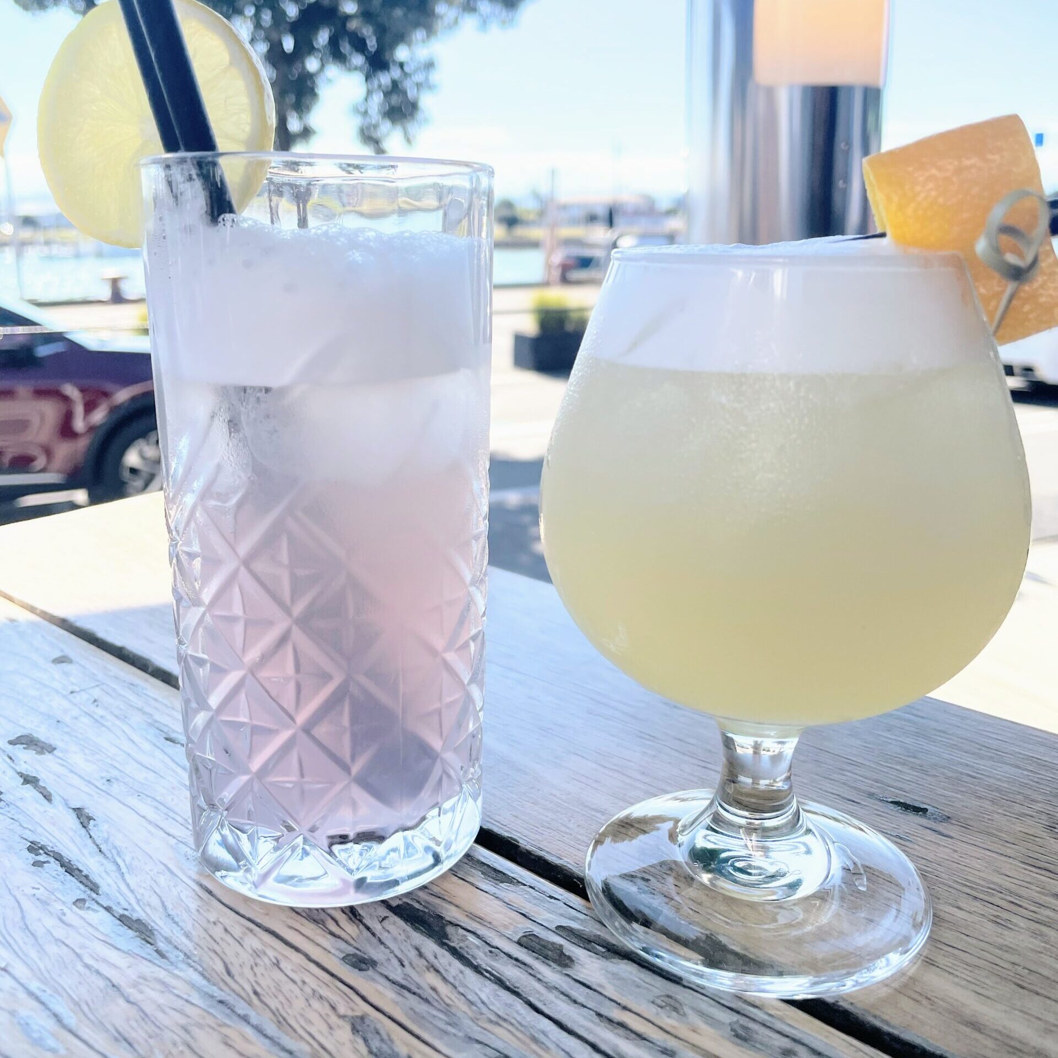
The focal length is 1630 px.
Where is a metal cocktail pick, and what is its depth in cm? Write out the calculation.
Location: (1020, 240)
Opposite edges: (996, 333), (1025, 187)
Size in pixels = √((1025 − 996)² + (333 − 187)²) = 149 px
True size ≈ 3.0 cm
Distance from the camera = focal length × true size ÷ size in pixels = 1630 × 3.0 ÷ 149 = 32.8 cm
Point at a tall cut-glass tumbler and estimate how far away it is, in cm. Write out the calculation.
Location: (323, 509)
Opposite edges: (312, 160), (339, 900)
Size in pixels = √((339 − 312)² + (900 − 160)²) = 740 px
True size ≈ 15.2 cm
Distance from the camera = focal length × true size ÷ size in pixels = 1630 × 15.2 ÷ 740 = 33.5 cm
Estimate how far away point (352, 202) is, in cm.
32.7
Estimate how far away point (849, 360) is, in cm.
31.2
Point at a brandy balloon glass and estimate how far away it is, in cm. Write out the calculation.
Location: (780, 573)
Opposite edges: (754, 992), (801, 246)
Size in pixels = √((801 − 754)² + (992 − 246)²) = 747 px
True size ≈ 14.6 cm
Distance from the camera = focal length × true size ÷ size in pixels = 1630 × 14.6 ÷ 747 = 31.9 cm
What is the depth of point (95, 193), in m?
0.374
